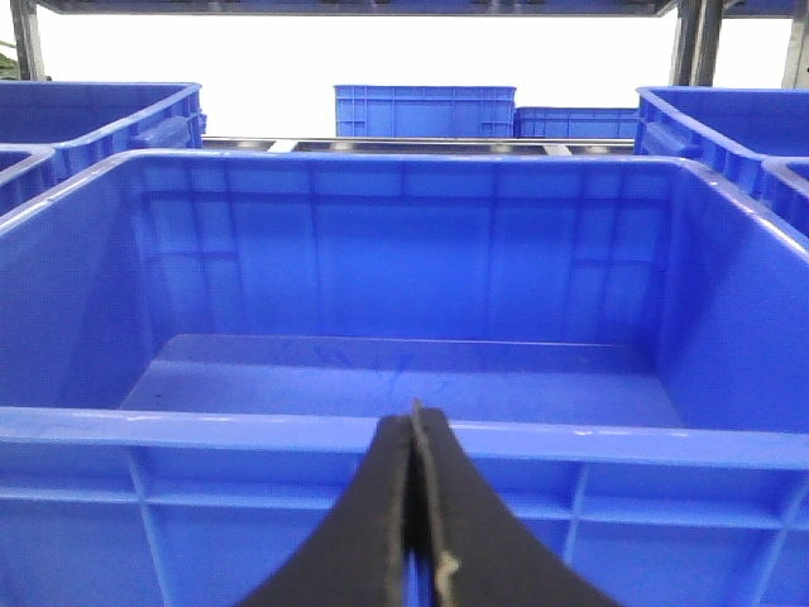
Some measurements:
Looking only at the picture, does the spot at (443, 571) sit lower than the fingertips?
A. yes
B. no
A
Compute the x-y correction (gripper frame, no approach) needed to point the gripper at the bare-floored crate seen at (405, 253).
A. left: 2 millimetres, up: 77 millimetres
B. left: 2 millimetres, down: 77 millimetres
B
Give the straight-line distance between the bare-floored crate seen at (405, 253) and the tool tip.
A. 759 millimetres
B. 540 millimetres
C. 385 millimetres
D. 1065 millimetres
C
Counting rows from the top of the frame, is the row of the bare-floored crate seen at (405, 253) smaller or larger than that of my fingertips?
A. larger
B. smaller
B
